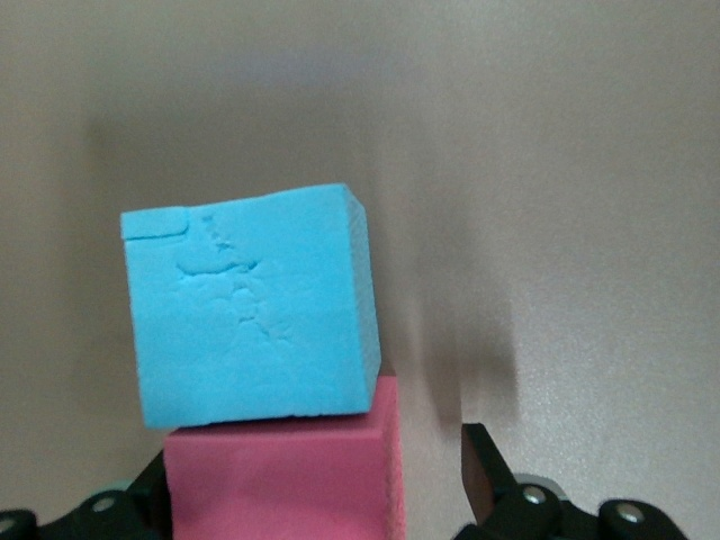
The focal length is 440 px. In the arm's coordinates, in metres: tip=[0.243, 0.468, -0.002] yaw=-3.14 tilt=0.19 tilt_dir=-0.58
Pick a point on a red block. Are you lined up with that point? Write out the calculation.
Red block: at (282, 478)
Spot straight below the gripper: (333, 430)
Gap right in the picture ≈ 0.000 m
Gap up in the picture ≈ 0.009 m (as if seen from straight overhead; perspective puts the point's pixel below the landing spot)
Picture right, in the arm's axes = (cos(yaw), sin(yaw)) = (cos(-3.14), sin(-3.14)) = (-1.000, -0.002)
Picture up, in the arm's axes = (-sin(yaw), cos(yaw)) = (0.002, -1.000)
Move = gap right × picture right + gap up × picture up = 0.000 × (-1.000, -0.002) + 0.009 × (0.002, -1.000) = (0.000, -0.009) m
New position = tip + move = (0.243, 0.468) + (0.000, -0.009) = (0.243, 0.459) m
Length of the move = √(0.000² + (-0.009)²) = 0.009 m
Lined up (within 0.02 m)? 0.009 < 0.02, so yes
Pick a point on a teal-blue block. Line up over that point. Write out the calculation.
Teal-blue block: at (249, 322)
Spot straight below the gripper: (333, 430)
Gap right in the picture ≈ -0.010 m
Gap up in the picture ≈ 0.048 m
Picture right, in the arm's axes = (cos(yaw), sin(yaw)) = (cos(-3.14), sin(-3.14)) = (-1.000, -0.002)
Picture up, in the arm's axes = (-sin(yaw), cos(yaw)) = (0.002, -1.000)
Move = gap right × picture right + gap up × picture up = -0.010 × (-1.000, -0.002) + 0.048 × (0.002, -1.000) = (0.010, -0.048) m
New position = tip + move = (0.243, 0.468) + (0.010, -0.048) = (0.253, 0.420) m
Length of the move = √(0.010² + (-0.048)²) = 0.049 m
Lined up before the move (within 0.02 m)? 0.049 ≥ 0.02, so no
